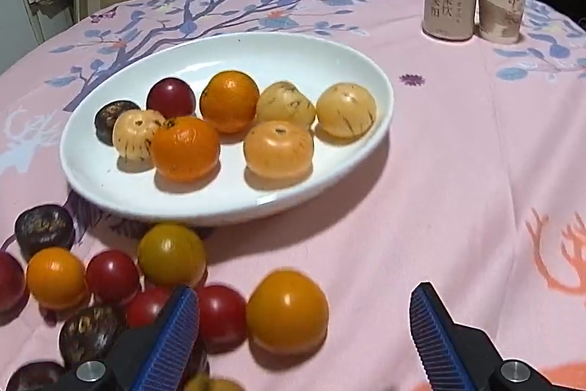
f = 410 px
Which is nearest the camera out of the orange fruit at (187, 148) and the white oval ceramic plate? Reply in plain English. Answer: The nearer one is the orange fruit.
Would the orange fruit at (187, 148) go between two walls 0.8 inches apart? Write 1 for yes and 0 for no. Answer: 0
